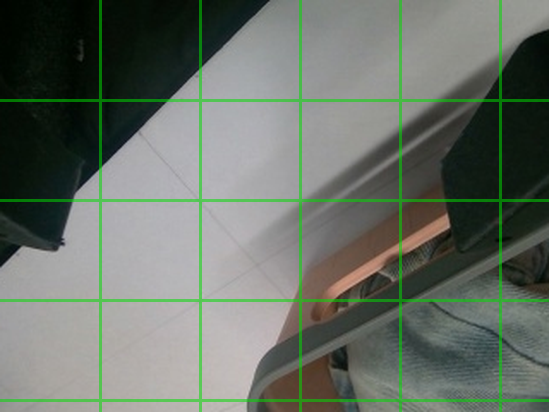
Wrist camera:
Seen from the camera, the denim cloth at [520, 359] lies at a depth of 12.6 cm.
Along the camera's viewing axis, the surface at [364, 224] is 21.0 cm out.
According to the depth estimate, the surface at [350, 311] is 13.9 cm from the camera.
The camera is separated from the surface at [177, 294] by 26.2 cm.
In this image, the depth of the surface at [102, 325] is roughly 29.3 cm.
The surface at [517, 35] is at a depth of 15.7 cm.
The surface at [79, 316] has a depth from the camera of 29.5 cm.
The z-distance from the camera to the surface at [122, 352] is 30.2 cm.
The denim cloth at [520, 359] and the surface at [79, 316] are 29.3 cm apart.
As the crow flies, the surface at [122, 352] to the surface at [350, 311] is 23.5 cm.
